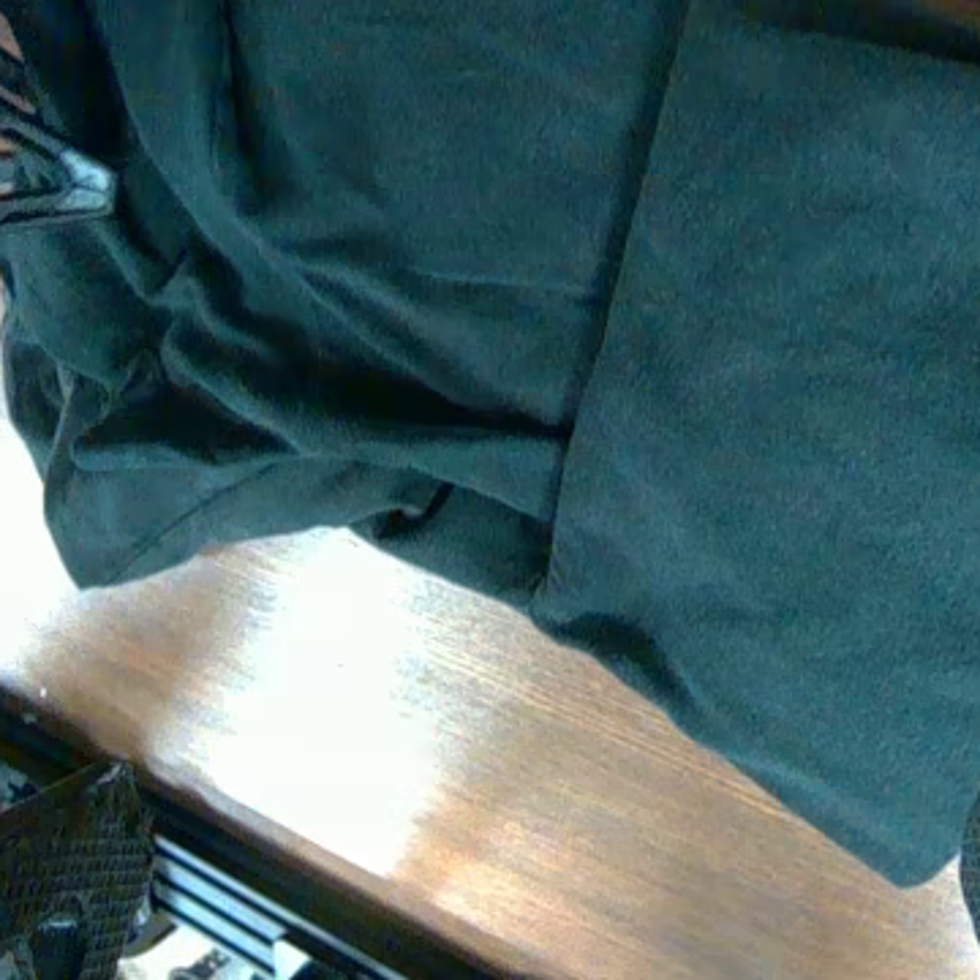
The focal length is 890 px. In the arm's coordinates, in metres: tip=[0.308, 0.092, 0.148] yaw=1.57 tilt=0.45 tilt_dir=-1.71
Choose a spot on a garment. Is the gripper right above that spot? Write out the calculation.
Garment: pixel (785, 355)
Where the gripper would land: (817, 439)
Gap right in the image ≈ -0.010 m
Gap up in the image ≈ 0.020 m
Image right, in the arm's axes = (cos(yaw), sin(yaw)) = (cos(1.57), sin(1.57)) = (0.001, 1.000)
Image up, in the arm's axes = (-sin(yaw), cos(yaw)) = (-1.000, 0.001)
Move = gap right × image right + gap up × image up = -0.010 × (0.001, 1.000) + 0.020 × (-1.000, 0.001) = (-0.020, -0.010) m
Target = tip + move = (0.308, 0.092) + (-0.020, -0.010) = (0.288, 0.082) m
Length of the move = √((-0.020)² + (-0.010)²) = 0.022 m
Lined up (within 0.02 m)? 0.022 ≥ 0.02, so no
